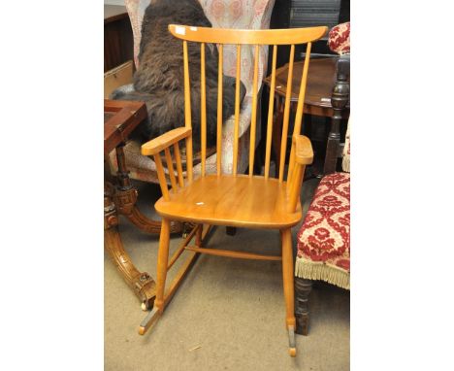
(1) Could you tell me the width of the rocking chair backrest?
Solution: 52cm
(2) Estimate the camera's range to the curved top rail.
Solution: 199cm
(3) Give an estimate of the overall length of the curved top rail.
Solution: 54cm
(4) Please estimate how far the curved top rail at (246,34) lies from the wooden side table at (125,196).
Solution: 77cm
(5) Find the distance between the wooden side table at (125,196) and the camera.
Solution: 221cm
